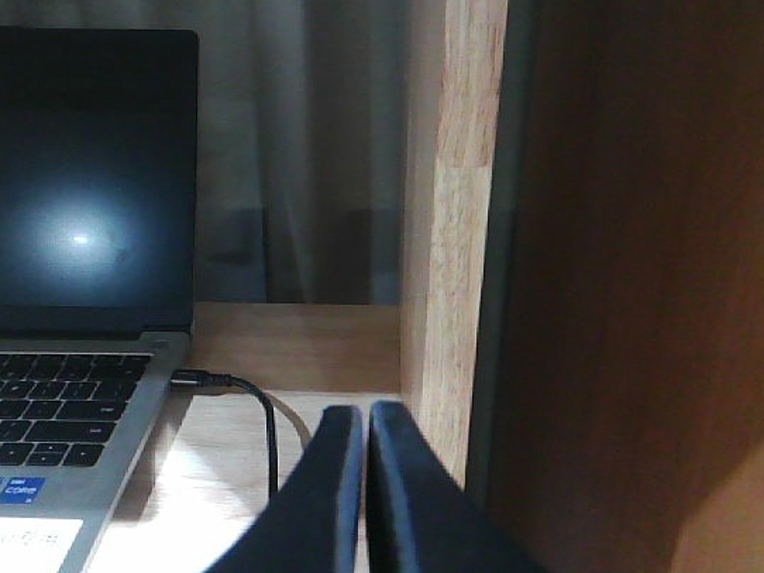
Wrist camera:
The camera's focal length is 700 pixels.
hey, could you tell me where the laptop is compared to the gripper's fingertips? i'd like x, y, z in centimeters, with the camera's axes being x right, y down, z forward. (-21.6, -13.0, 37.3)
